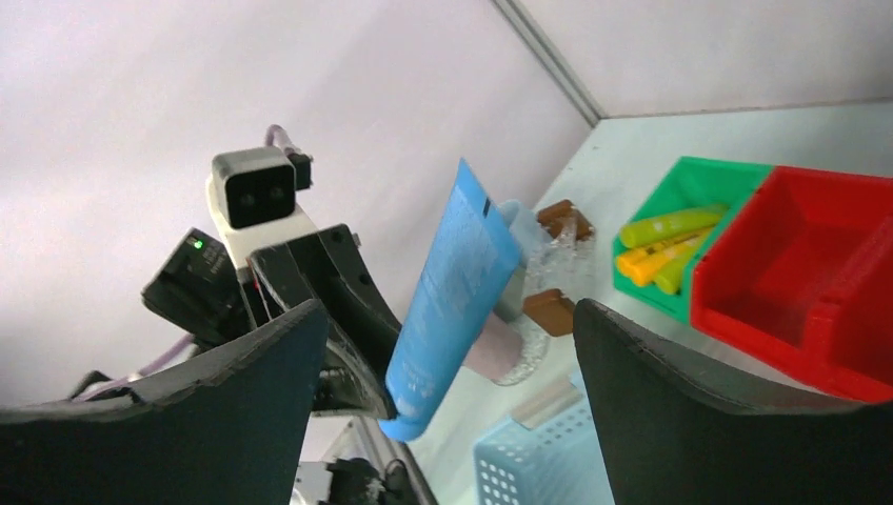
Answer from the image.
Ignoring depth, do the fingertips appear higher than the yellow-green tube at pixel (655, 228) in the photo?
no
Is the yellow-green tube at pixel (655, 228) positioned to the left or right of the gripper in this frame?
right
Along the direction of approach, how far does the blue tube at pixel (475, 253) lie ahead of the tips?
1.4 cm
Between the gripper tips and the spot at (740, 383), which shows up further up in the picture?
the gripper tips
